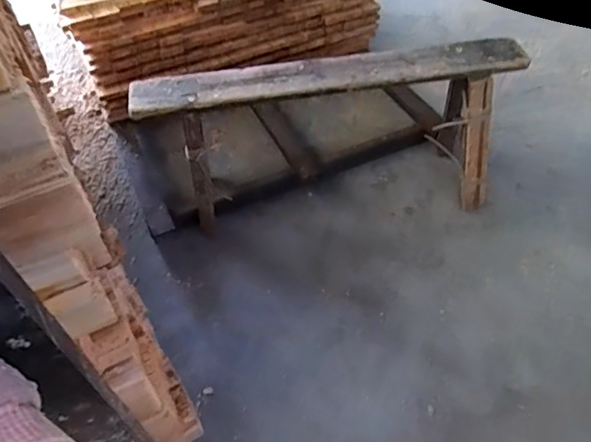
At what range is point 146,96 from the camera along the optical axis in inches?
47.65

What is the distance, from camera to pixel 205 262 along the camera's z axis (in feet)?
4.725

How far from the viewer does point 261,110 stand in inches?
68.95

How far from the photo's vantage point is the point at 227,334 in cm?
129.2

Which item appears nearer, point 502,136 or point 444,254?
point 444,254

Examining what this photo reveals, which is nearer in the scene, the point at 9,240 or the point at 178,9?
the point at 9,240

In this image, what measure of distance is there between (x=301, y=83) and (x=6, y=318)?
39.01 inches

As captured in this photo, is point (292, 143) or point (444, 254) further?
point (292, 143)

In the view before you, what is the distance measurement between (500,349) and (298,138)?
2.954 ft

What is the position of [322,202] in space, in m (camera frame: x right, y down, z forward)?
(0.084, -0.057, 1.583)

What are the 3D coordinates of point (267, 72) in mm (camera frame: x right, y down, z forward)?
(-69, -368, 1280)

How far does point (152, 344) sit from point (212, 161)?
0.981m

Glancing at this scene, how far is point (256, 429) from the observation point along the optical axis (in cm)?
113.6

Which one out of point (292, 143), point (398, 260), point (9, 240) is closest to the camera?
point (9, 240)

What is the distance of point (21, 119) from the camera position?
334 millimetres

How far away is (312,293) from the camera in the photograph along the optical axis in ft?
4.476

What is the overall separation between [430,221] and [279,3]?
0.844 meters

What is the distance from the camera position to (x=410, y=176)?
5.334 feet

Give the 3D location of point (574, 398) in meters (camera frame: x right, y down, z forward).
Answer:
(0.642, 0.410, 1.189)

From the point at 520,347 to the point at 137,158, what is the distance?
1.195 meters

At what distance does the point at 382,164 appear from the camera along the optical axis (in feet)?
5.433

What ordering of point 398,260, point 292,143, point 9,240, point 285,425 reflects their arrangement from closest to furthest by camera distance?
point 9,240
point 285,425
point 398,260
point 292,143

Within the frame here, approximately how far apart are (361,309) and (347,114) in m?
0.771
